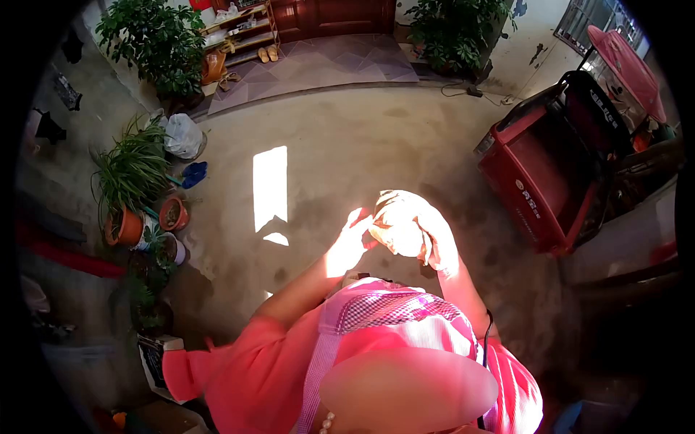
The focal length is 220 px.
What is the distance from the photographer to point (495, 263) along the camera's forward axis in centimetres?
122.3

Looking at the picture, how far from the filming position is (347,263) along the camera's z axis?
0.426 m

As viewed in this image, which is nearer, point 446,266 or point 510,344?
point 446,266

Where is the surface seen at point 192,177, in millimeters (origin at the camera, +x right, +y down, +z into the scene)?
(-1238, -273, 1401)

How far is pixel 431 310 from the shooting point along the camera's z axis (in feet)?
0.865

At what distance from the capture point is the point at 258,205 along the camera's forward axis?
54.35 inches

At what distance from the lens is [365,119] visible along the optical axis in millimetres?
1686

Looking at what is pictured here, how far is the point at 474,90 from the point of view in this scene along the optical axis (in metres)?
1.595

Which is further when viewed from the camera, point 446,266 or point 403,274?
point 403,274

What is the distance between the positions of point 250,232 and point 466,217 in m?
1.438

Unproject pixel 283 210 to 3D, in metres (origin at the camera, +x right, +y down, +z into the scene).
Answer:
(-0.431, -0.011, 1.376)

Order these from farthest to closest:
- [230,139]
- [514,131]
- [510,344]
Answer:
1. [230,139]
2. [510,344]
3. [514,131]

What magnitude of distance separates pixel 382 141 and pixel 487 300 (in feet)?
4.650

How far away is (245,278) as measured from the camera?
1.272 metres

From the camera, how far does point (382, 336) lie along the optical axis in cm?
22.0

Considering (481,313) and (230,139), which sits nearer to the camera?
(481,313)

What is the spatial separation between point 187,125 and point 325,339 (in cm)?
184.7

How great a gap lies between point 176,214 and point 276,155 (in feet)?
2.914

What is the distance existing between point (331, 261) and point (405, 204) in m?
0.169

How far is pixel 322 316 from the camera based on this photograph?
26.8cm

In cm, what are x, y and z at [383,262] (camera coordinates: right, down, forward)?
(18.8, 28.7, 124.5)

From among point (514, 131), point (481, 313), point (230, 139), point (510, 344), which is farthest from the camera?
point (230, 139)

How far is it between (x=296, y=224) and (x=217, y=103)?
1.325 meters
